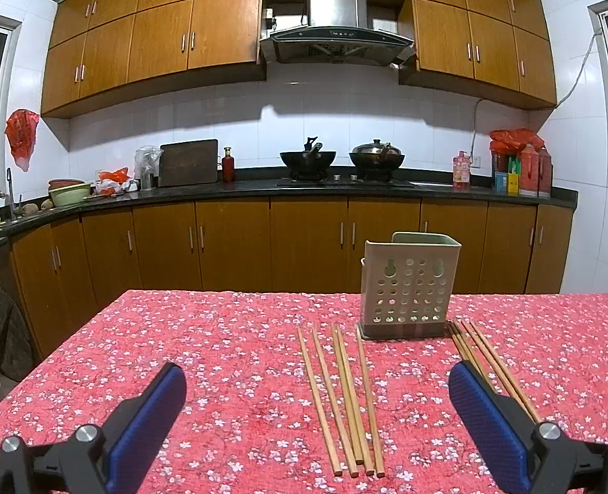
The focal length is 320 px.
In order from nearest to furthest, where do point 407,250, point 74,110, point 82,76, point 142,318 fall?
1. point 407,250
2. point 142,318
3. point 82,76
4. point 74,110

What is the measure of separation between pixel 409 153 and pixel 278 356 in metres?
1.973

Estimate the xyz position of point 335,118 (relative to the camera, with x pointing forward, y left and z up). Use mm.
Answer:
(1992, -202, 864)

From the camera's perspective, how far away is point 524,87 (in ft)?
5.097

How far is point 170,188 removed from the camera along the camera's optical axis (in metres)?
1.849

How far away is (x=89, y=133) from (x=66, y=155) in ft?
0.910

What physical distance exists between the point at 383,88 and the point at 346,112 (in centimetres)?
32.2

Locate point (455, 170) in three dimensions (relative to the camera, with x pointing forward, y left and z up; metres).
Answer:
(1.984, -1.039, 0.553)

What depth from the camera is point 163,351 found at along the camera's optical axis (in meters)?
0.400

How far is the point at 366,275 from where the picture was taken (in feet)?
1.382

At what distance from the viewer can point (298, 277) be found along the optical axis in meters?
1.639

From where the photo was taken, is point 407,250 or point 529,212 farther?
point 529,212

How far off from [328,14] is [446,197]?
4.250 ft

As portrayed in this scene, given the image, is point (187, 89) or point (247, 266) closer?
point (247, 266)

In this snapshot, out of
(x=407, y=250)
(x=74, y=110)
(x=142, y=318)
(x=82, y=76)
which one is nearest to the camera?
(x=407, y=250)

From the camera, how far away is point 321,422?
27.8cm

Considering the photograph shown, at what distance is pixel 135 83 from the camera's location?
63.03 inches

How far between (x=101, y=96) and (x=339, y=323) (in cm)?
216.7

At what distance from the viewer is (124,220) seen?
1.549m

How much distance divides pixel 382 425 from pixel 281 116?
2.024m

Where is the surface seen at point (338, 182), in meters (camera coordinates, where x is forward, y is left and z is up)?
(1.659, -0.182, 0.343)

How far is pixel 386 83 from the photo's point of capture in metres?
1.933
